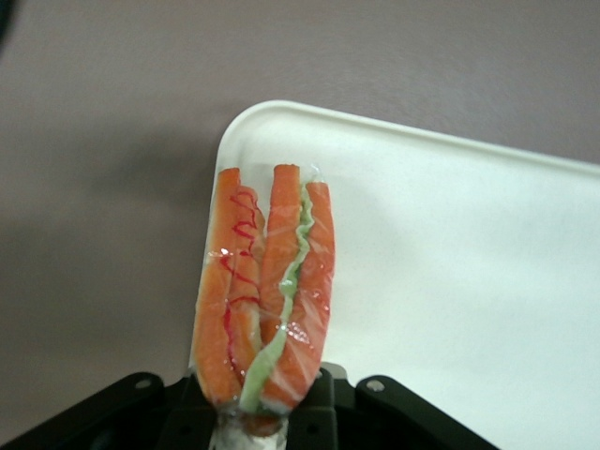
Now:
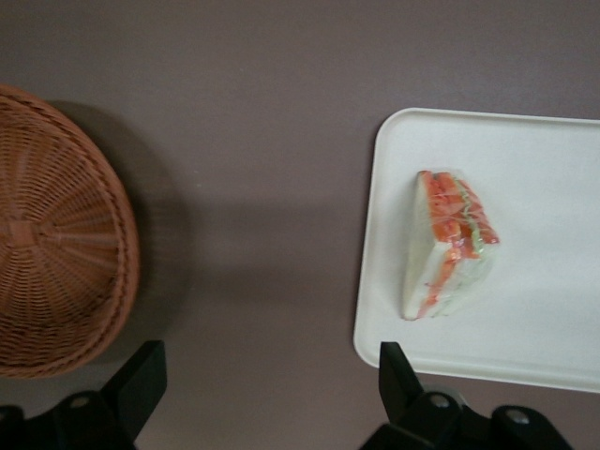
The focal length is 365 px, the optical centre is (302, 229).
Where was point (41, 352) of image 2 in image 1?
out of view
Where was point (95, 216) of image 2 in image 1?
out of view
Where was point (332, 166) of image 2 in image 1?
[153, 182]
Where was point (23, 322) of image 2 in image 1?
out of view
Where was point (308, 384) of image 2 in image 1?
out of view
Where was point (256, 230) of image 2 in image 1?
[29, 269]
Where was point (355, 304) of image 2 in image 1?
hidden
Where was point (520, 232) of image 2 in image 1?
[440, 315]
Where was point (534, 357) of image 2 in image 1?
out of view
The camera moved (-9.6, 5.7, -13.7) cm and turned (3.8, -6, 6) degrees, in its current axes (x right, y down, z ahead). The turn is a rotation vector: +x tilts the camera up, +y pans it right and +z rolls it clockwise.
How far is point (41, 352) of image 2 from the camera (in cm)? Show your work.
Same point in image 1: out of view, so can't triangulate
Depth ≈ 38.2 cm
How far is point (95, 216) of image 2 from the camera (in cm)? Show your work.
Same point in image 1: out of view, so can't triangulate
Depth ≈ 37.5 cm
